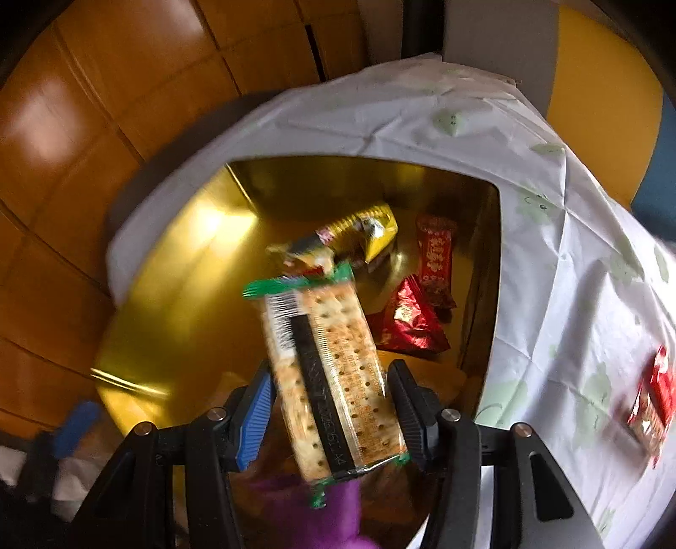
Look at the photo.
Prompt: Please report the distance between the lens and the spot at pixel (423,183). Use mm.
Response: I'd estimate 185 millimeters.

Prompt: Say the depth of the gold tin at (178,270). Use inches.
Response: It's 9.4 inches away.

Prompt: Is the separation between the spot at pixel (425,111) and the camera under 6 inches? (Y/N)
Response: N

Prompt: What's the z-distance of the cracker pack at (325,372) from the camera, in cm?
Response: Depth: 10.3 centimeters.

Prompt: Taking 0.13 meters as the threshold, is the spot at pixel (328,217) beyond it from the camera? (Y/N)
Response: Y

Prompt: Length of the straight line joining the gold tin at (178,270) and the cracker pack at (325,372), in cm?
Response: I get 21.7 centimeters.

